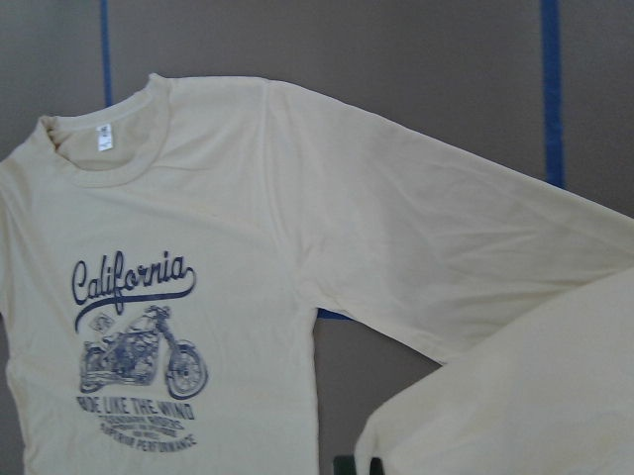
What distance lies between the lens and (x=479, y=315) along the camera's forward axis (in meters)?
0.31

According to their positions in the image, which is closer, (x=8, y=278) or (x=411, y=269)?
(x=411, y=269)

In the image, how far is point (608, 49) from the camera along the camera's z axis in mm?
269

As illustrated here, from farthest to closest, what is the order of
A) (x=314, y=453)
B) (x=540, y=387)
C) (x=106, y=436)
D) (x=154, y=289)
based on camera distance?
(x=106, y=436) → (x=154, y=289) → (x=314, y=453) → (x=540, y=387)

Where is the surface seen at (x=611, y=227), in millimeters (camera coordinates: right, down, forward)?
(174, -5, 271)

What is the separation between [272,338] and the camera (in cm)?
37.8

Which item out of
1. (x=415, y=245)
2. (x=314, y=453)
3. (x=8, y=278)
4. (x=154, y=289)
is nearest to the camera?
(x=415, y=245)

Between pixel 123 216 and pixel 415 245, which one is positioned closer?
pixel 415 245

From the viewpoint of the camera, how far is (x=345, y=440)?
1.164 ft

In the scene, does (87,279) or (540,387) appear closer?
(540,387)

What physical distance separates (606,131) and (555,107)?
0.03m

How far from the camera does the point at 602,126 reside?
0.27m

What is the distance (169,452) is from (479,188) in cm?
37.0

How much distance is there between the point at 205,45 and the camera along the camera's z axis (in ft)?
1.34

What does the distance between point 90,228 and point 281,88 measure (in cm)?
25.8

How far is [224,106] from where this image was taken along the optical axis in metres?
0.40

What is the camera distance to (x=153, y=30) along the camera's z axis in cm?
43.5

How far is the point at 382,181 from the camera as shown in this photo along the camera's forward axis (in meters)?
0.34

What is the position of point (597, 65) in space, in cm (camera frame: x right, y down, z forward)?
(16.7, -10.2, 27.2)

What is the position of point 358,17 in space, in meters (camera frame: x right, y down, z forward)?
(0.030, -0.163, 0.341)

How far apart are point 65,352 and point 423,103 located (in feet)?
1.48

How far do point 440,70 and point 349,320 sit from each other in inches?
7.52

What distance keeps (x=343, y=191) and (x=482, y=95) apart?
0.377 feet
